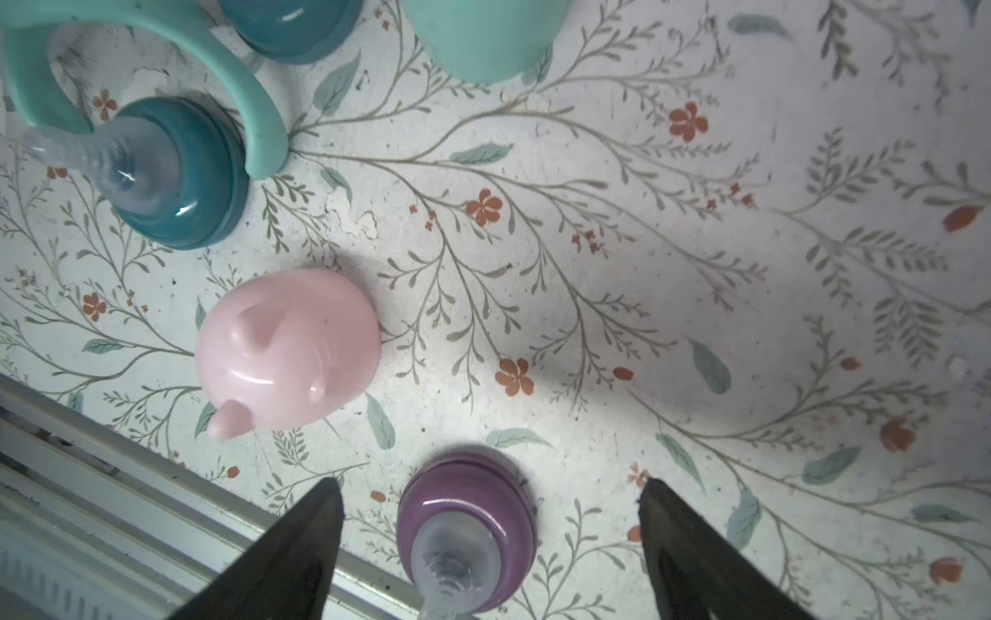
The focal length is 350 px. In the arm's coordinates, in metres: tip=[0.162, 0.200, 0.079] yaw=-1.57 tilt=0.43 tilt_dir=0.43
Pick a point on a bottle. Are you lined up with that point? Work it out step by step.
Bottle: pixel (163, 158)
Where the gripper would land: (521, 407)
Offset right in the picture ≈ -0.159 m
Offset up in the picture ≈ 0.105 m
Picture right, in the arm's axes = (cos(yaw), sin(yaw)) = (cos(-1.57), sin(-1.57)) = (0.001, -1.000)
Picture up, in the arm's axes = (-sin(yaw), cos(yaw)) = (1.000, 0.001)
Move = offset right · picture right + offset up · picture up = -0.159 · (0.001, -1.000) + 0.105 · (1.000, 0.001) = (0.105, 0.159) m
Target = tip + move = (0.162, 0.200) + (0.105, 0.159) = (0.267, 0.359) m
Distance to move = √(0.105² + 0.159²) = 0.191 m
Lined up (within 0.02 m)? 0.191 ≥ 0.02, so no
